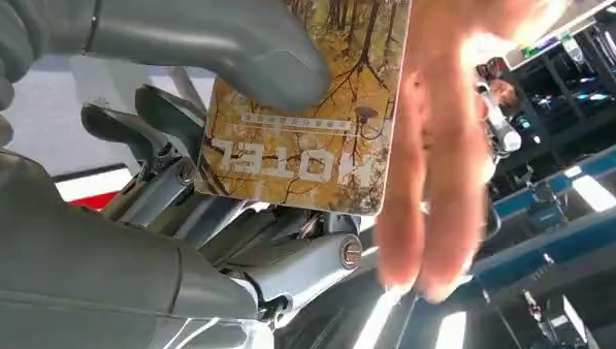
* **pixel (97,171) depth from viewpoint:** 3.6m
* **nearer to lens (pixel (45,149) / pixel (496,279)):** pixel (45,149)
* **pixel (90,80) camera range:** 1.5m
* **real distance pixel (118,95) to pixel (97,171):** 2.4m
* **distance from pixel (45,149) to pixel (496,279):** 3.6m
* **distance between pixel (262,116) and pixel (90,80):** 1.6m
